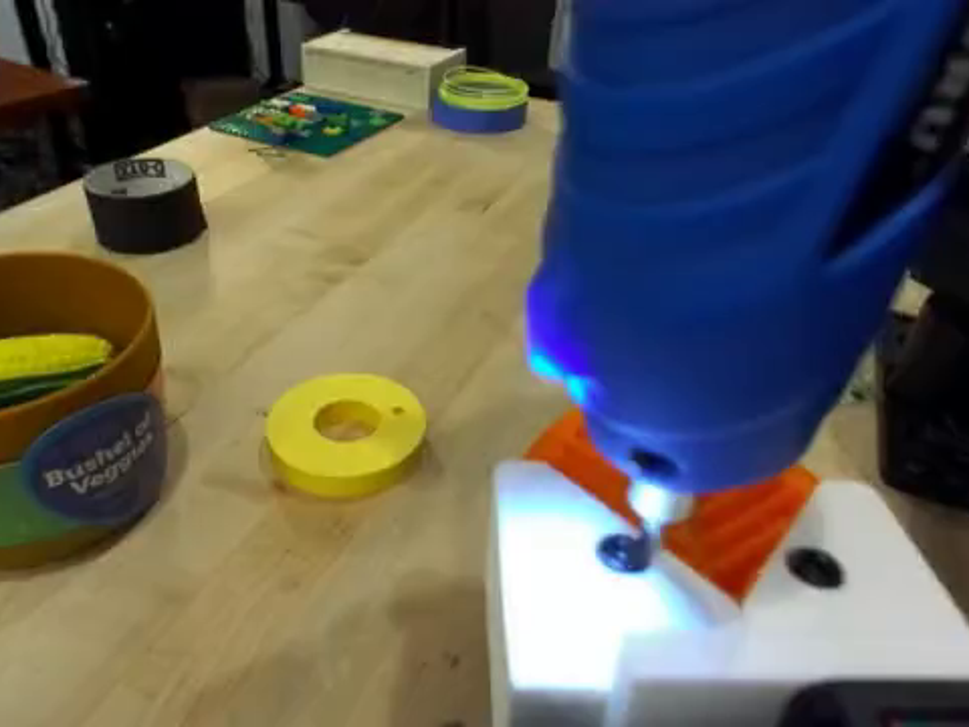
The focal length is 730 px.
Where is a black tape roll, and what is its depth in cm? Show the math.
Position in the image: (146, 200)
Edge pixels: (90, 216), (199, 193)
Size in the image = √((199 - 90)² + (216 - 193)²) = 111 px
Physical size ≈ 8.4 cm
Distance = focal length × physical size / size in the image = 730 × 8.4 / 111 = 55.2 cm
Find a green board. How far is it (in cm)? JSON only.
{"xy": [303, 124], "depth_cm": 83.1}
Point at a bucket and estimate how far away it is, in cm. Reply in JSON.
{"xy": [13, 477], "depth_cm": 29.5}
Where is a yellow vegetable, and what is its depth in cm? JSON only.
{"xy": [3, 364], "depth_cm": 34.5}
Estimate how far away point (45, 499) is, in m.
0.310
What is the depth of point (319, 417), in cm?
41.9
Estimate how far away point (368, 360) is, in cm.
48.6
